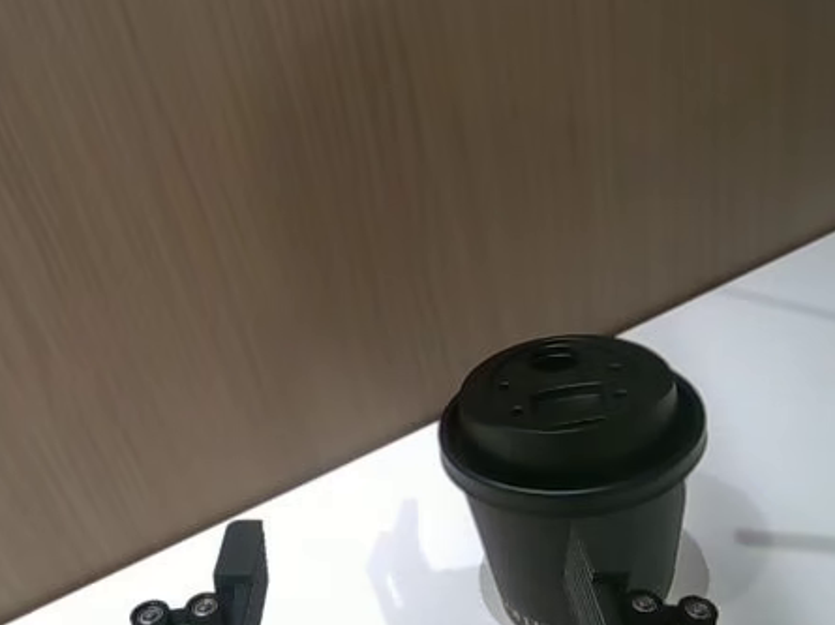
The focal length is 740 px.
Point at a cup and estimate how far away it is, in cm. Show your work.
Location: (573, 434)
Endpoints: (478, 529), (703, 435)
Size in pixels = sqrt((703 - 478)^2 + (529 - 435)^2) = 244 px
Actual size: about 7.4 cm
Distance = focal length * actual size / size in pixels = 740 * 7.4 / 244 = 22.4 cm
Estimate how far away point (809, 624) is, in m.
0.259
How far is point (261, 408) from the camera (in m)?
0.387
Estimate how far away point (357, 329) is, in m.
0.397
